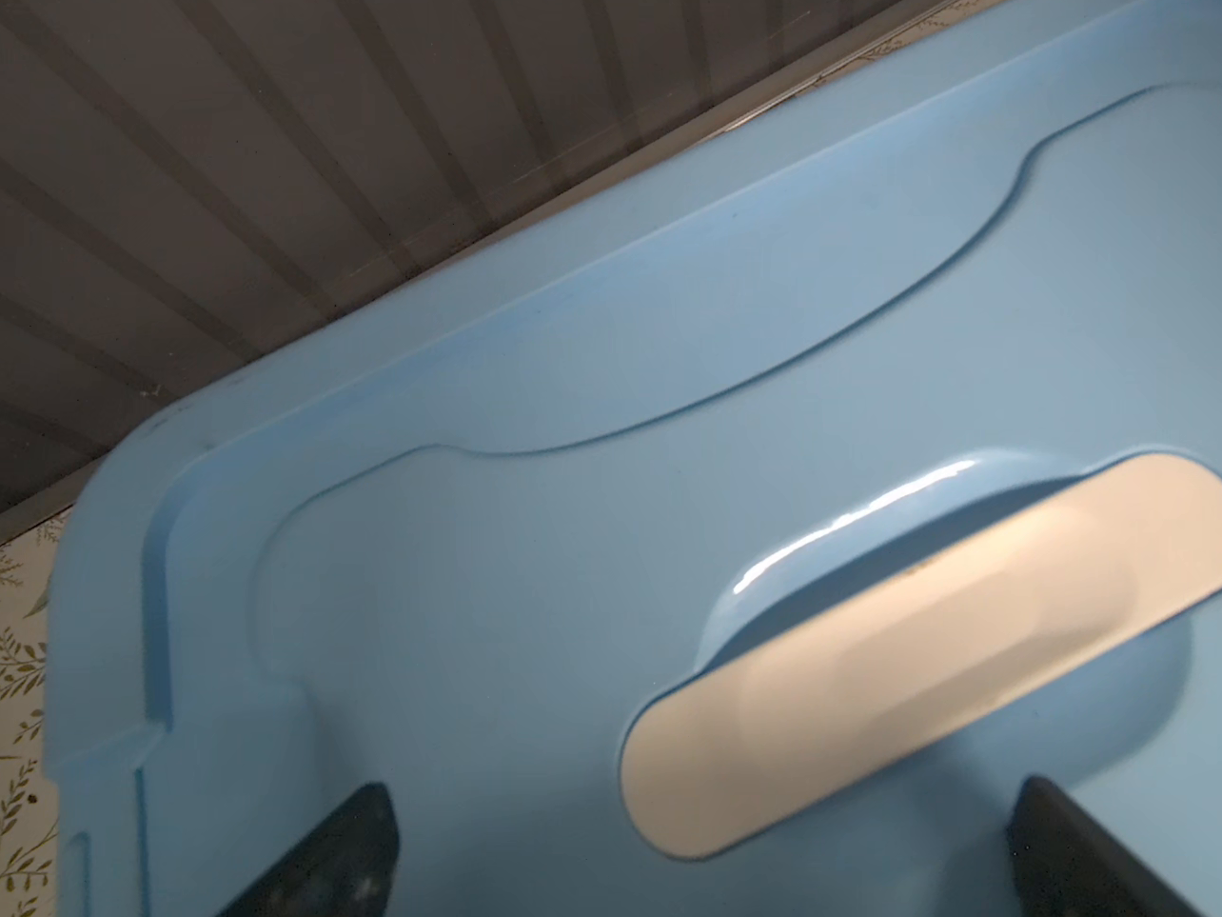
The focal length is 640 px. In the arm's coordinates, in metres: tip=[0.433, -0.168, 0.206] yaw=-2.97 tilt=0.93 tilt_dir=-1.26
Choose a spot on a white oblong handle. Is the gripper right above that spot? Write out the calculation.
White oblong handle: at (1109, 557)
Spot straight below the gripper: (708, 820)
Error right in the image ≈ 0.070 m
Error up in the image ≈ 0.037 m
Image right, in the arm's axes = (cos(yaw), sin(yaw)) = (cos(-2.97), sin(-2.97)) = (-0.985, -0.171)
Image up, in the arm's axes = (-sin(yaw), cos(yaw)) = (0.171, -0.985)
Move = error right × image right + error up × image up = 0.070 × (-0.985, -0.171) + 0.037 × (0.171, -0.985) = (-0.063, -0.048) m
New position = tip + move = (0.433, -0.168) + (-0.063, -0.048) = (0.370, -0.216) m
Length of the move = √((-0.063)² + (-0.048)²) = 0.079 m
Lined up (within 0.02 m)? 0.079 ≥ 0.02, so no
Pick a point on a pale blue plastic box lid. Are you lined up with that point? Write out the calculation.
Pale blue plastic box lid: at (1159, 216)
Spot straight below the gripper: (708, 820)
Error right in the image ≈ 0.098 m
Error up in the image ≈ 0.104 m
Image right, in the arm's axes = (cos(yaw), sin(yaw)) = (cos(-2.97), sin(-2.97)) = (-0.985, -0.171)
Image up, in the arm's axes = (-sin(yaw), cos(yaw)) = (0.171, -0.985)
Move = error right × image right + error up × image up = 0.098 × (-0.985, -0.171) + 0.104 × (0.171, -0.985) = (-0.079, -0.119) m
New position = tip + move = (0.433, -0.168) + (-0.079, -0.119) = (0.354, -0.287) m
Length of the move = √((-0.079)² + (-0.119)²) = 0.143 m
Lined up (within 0.02 m)? 0.143 ≥ 0.02, so no
